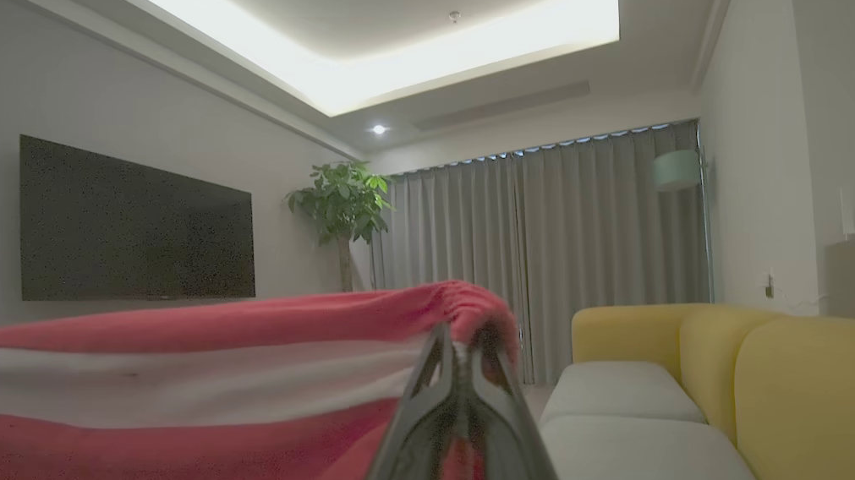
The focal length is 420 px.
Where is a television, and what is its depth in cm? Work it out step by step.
Pixel: (136, 230)
Endpoints: (21, 218), (251, 215)
Size in pixels = √((251 - 21)² + (218 - 215)²) = 230 px
Physical size ≈ 115.9 cm
Distance from the camera = focal length × physical size / size in pixels = 420 × 115.9 / 230 = 211.6 cm
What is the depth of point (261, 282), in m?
2.876
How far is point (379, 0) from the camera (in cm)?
233.6
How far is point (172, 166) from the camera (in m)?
2.358
